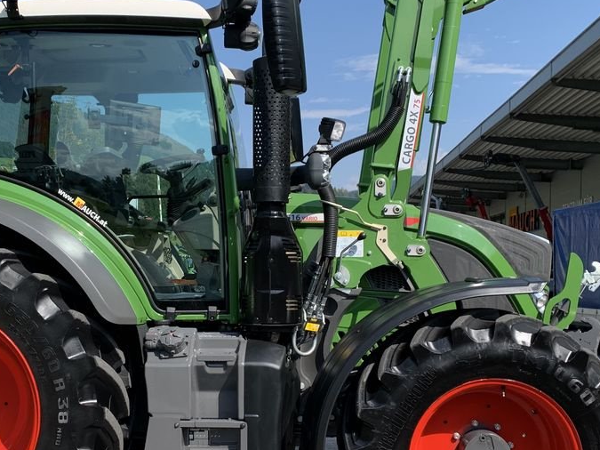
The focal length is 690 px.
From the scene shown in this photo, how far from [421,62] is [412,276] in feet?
3.62

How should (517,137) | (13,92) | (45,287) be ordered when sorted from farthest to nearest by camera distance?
1. (517,137)
2. (13,92)
3. (45,287)

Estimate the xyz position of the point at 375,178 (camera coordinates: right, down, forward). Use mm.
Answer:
(389, -240, 3737)

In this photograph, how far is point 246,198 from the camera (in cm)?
378

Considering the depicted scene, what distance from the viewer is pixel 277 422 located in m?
2.90

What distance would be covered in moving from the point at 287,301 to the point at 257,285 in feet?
0.51

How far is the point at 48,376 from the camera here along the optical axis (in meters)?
2.76

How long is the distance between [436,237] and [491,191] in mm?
29595

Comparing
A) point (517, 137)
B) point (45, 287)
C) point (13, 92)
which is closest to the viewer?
point (45, 287)

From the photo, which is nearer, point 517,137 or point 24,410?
point 24,410

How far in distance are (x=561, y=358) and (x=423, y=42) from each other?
1.75m

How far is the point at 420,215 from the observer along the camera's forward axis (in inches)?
147

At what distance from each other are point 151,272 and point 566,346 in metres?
1.87

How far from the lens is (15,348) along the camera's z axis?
9.19 ft

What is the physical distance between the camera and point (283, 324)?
3.16 meters

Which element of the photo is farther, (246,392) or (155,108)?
(155,108)

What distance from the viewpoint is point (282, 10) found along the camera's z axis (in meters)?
2.73

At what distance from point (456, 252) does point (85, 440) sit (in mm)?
2150

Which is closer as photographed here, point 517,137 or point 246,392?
point 246,392

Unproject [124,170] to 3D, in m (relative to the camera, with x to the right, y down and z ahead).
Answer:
(-0.87, -0.27, 3.40)

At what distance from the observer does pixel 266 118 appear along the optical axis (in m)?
3.00

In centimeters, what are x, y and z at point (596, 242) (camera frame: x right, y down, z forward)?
(520, 34, 1298)

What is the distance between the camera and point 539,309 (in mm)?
3655
